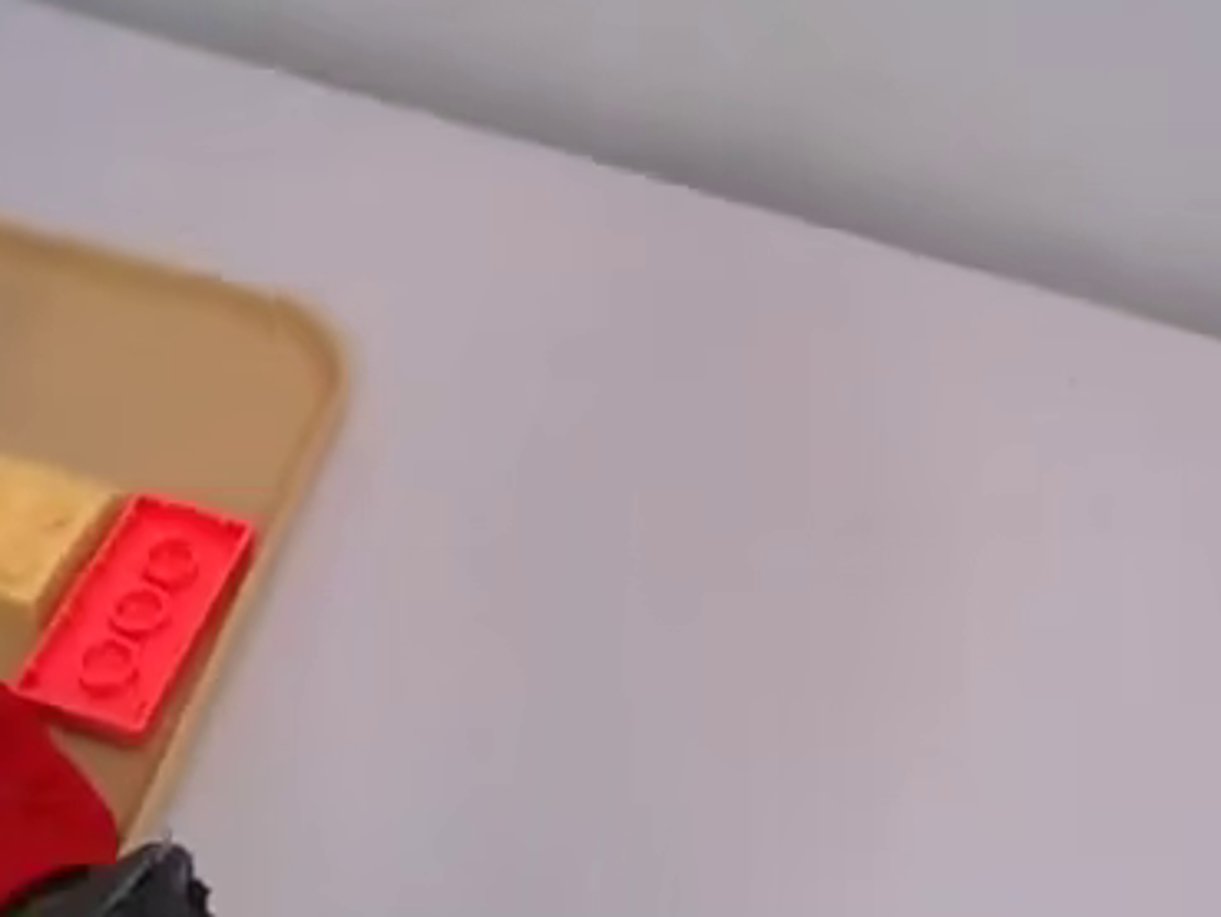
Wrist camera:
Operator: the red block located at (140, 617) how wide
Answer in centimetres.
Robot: 3.4
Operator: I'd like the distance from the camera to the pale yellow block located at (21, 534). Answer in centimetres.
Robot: 31.1
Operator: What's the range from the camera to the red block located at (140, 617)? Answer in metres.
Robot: 0.316
